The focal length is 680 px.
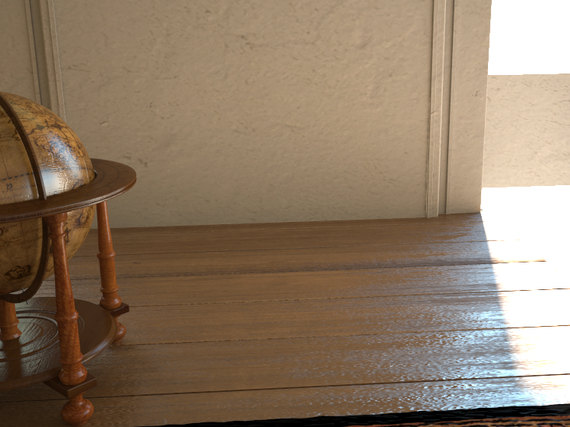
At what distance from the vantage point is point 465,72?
5676 mm

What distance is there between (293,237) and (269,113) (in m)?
1.05

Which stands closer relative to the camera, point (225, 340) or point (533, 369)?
point (533, 369)

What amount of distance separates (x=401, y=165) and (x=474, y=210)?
2.72ft

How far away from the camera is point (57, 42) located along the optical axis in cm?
538

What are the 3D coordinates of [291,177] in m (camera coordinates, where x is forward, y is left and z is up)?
(5.76, -0.06, 0.31)

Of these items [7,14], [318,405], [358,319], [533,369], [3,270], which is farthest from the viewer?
[7,14]

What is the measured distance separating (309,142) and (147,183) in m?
1.40

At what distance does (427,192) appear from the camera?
583 centimetres

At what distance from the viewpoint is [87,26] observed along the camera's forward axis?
5.36 metres

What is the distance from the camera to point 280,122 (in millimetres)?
5630

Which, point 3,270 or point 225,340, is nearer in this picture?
point 3,270

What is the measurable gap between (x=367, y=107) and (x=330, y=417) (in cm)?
329

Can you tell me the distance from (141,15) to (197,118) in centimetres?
91

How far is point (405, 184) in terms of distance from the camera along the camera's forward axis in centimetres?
582

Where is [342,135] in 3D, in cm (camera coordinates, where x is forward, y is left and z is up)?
(568, -48, 65)

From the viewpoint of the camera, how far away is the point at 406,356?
3444 millimetres

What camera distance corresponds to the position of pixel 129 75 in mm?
5474

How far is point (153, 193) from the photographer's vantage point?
5740mm

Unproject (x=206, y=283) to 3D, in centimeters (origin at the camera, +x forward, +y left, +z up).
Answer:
(450, 52, -46)

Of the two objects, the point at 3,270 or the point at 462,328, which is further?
the point at 462,328

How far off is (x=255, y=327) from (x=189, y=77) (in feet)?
8.15

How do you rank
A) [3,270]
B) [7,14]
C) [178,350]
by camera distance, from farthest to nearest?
[7,14] → [178,350] → [3,270]
